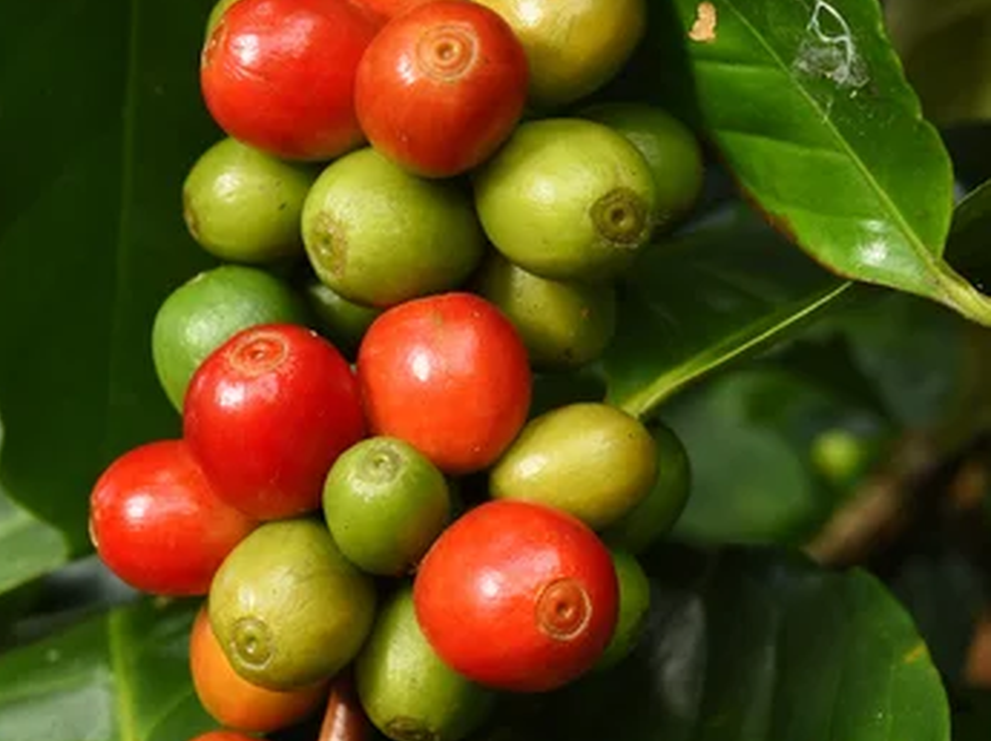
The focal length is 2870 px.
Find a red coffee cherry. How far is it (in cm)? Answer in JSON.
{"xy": [518, 595], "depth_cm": 20.3}
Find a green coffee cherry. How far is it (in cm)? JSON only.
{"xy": [389, 231], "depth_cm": 21.5}
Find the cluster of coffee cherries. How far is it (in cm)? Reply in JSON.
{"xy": [432, 323], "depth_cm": 21.3}
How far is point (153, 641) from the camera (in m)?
0.262
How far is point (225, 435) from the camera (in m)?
0.211
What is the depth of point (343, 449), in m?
0.215
